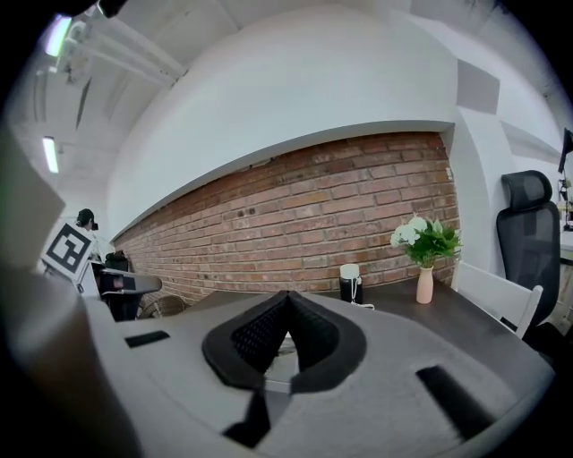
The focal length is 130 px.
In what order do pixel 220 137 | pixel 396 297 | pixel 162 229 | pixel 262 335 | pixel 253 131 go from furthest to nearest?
pixel 162 229
pixel 220 137
pixel 253 131
pixel 396 297
pixel 262 335

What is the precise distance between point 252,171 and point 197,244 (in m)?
0.613

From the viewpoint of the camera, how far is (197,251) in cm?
81.3

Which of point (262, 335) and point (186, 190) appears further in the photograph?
point (186, 190)

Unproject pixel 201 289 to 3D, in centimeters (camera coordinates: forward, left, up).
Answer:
(82.5, 62.4, -46.9)

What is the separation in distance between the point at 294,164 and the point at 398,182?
0.483 metres

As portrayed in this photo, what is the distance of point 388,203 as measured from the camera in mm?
501

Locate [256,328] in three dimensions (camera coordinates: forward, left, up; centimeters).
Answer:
(6.2, 1.7, -5.7)

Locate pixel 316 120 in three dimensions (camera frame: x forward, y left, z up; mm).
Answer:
(434, -106, 396)

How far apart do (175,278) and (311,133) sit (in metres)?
1.413

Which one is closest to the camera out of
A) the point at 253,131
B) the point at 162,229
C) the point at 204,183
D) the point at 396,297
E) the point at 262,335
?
the point at 262,335

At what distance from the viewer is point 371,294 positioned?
46.6cm

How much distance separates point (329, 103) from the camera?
0.413 m

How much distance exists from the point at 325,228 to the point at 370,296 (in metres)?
0.342

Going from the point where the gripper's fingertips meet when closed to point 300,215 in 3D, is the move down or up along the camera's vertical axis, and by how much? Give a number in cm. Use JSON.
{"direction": "up", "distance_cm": 9.6}

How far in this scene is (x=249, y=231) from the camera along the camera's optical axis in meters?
0.687

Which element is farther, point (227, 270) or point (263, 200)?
point (227, 270)

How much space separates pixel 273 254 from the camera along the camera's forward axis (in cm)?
65.6

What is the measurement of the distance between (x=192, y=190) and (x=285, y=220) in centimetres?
64.0

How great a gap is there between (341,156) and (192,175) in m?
0.767

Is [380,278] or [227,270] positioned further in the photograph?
[227,270]

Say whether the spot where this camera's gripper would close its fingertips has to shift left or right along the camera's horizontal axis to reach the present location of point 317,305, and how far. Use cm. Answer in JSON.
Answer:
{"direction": "right", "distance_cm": 2.5}

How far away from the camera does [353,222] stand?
0.548 metres

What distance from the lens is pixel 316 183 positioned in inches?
22.99

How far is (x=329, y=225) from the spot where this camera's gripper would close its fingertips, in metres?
0.509

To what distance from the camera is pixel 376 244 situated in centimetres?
52.2

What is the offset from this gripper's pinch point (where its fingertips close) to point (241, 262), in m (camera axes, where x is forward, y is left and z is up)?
(0.605, 0.254, -0.158)
